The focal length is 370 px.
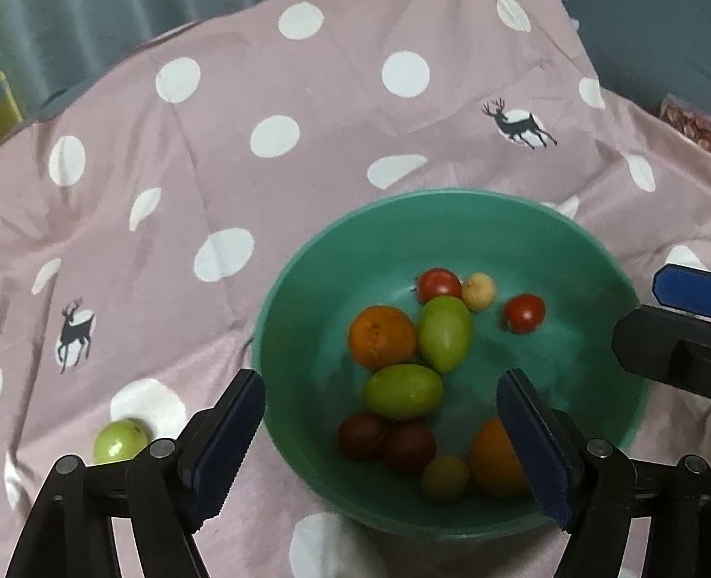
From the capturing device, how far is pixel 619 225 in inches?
11.82

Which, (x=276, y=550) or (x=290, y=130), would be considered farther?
(x=290, y=130)

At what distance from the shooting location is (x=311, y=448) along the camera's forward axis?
0.174m

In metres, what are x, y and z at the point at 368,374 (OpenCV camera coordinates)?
(0.008, 0.056, 0.238)

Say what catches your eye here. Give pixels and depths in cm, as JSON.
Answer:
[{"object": "cloth", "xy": [279, 178], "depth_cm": 41.0}]

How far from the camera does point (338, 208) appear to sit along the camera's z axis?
36.3 centimetres

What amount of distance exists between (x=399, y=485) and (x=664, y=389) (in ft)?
0.603

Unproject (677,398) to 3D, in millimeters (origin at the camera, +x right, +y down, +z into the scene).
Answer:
(218, 79, 172)

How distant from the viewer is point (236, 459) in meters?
0.087

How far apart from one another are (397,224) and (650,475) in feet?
0.695

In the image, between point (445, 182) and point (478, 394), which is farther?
point (445, 182)

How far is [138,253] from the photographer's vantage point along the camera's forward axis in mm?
375

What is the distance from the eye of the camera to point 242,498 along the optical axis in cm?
19.5

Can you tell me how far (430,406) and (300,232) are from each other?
8.45 inches

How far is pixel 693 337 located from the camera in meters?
0.061

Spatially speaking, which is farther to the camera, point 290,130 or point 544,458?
point 290,130

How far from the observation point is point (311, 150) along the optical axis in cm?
43.4

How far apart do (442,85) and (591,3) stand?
391 millimetres
